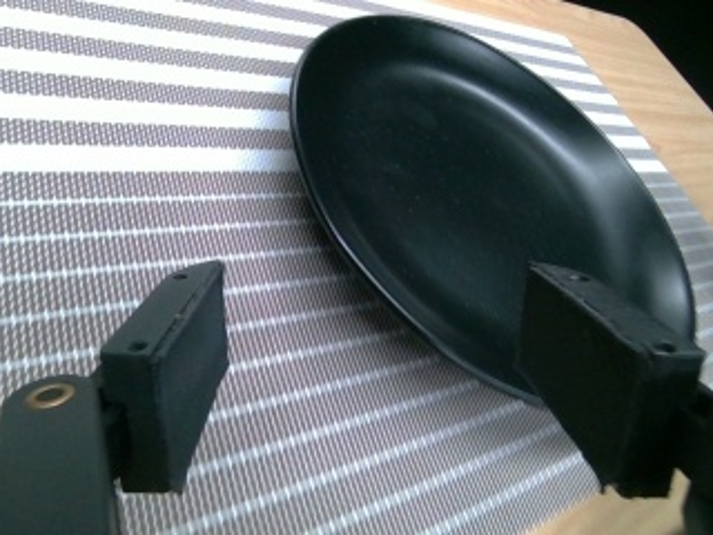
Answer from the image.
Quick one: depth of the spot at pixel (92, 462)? 5.2cm
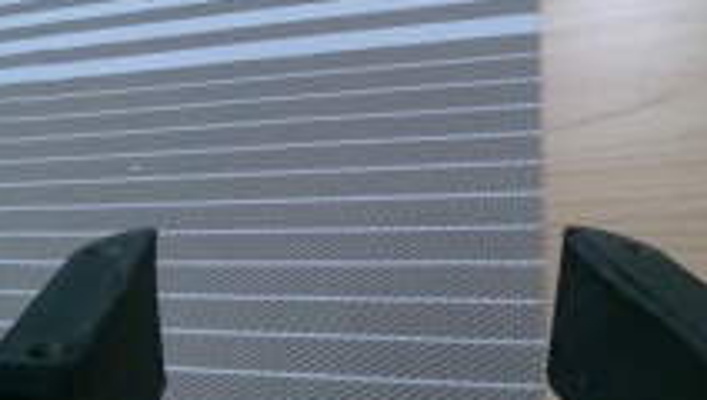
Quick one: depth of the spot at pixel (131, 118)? 28.9cm
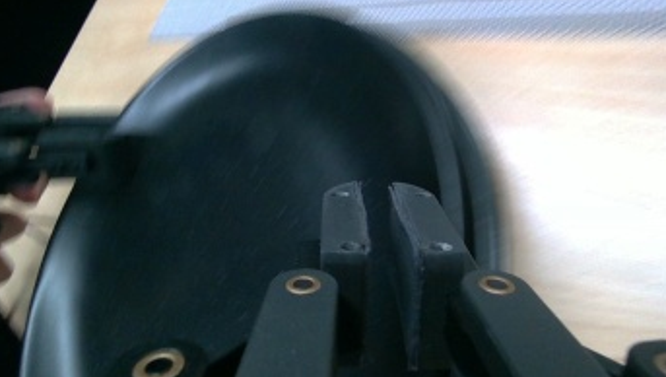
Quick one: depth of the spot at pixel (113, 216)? 23.3cm
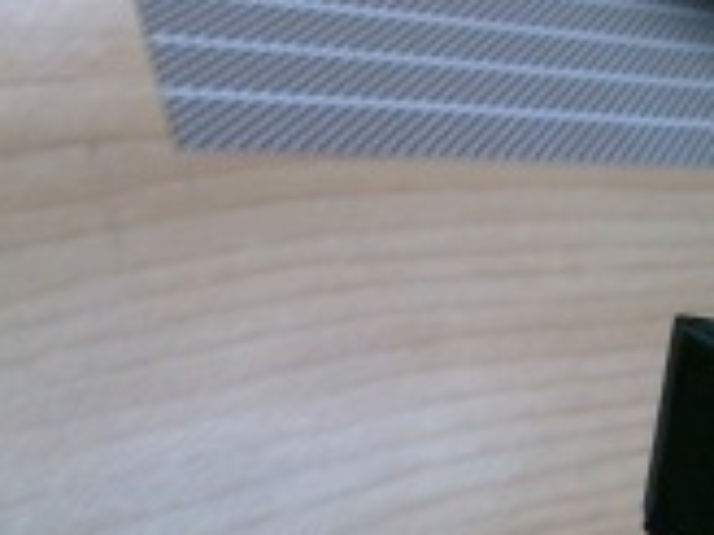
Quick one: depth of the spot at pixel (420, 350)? 16.1cm
